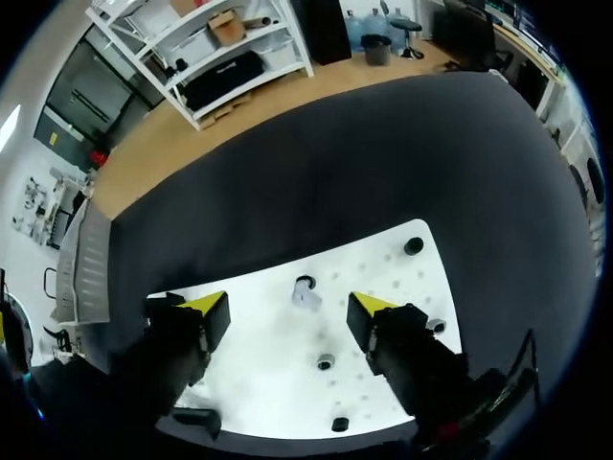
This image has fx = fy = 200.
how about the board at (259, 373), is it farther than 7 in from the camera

no

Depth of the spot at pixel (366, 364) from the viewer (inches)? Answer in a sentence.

The distance from the camera to the spot at pixel (366, 364) is 4.3 in.

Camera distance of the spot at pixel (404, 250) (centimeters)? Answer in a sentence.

The spot at pixel (404, 250) appears at a camera distance of 13.0 cm.

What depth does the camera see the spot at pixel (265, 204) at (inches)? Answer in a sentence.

The distance between the lens and the spot at pixel (265, 204) is 7.4 in.

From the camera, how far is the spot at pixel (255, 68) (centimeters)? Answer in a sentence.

In this image, the depth of the spot at pixel (255, 68) is roughly 132.8 cm.

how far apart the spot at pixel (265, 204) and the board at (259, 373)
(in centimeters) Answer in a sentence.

The actual distance between the spot at pixel (265, 204) and the board at (259, 373) is close to 14.9 cm.

